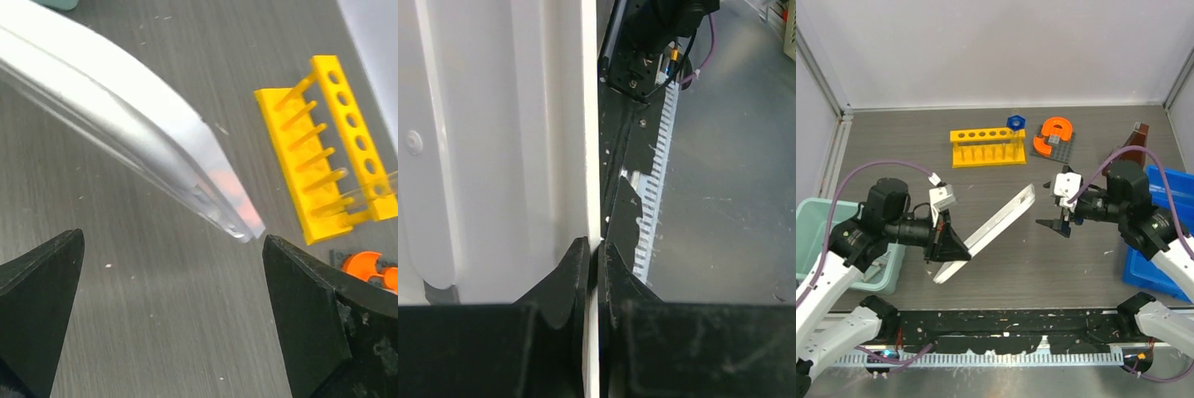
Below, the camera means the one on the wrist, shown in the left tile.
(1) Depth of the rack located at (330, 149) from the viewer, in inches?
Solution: Roughly 17.7 inches from the viewpoint.
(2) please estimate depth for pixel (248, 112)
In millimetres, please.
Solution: Roughly 524 millimetres.
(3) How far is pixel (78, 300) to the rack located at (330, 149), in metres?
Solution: 0.340 metres
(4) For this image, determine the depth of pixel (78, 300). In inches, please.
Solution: Around 14.0 inches.
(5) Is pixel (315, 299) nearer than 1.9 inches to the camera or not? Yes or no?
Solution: No
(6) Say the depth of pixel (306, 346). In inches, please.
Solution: It's about 4.0 inches away.
